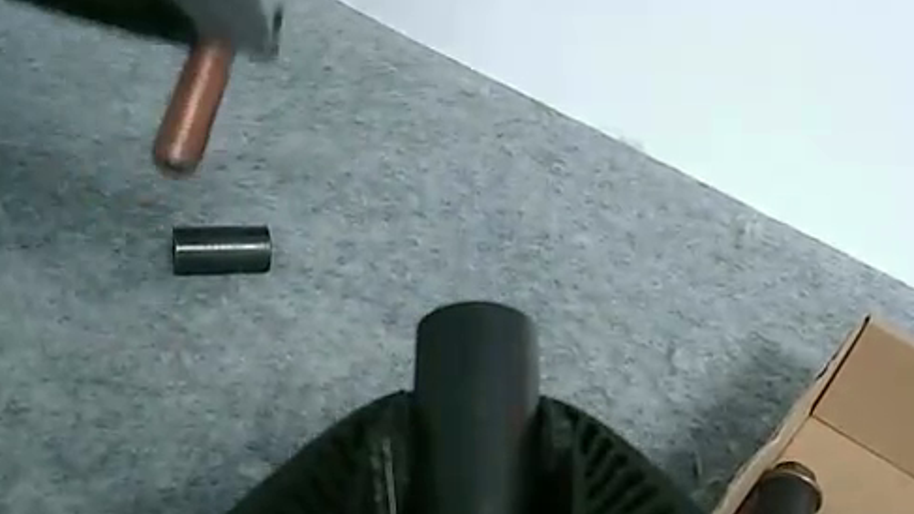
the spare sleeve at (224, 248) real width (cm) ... 2
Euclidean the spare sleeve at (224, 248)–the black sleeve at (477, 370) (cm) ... 21
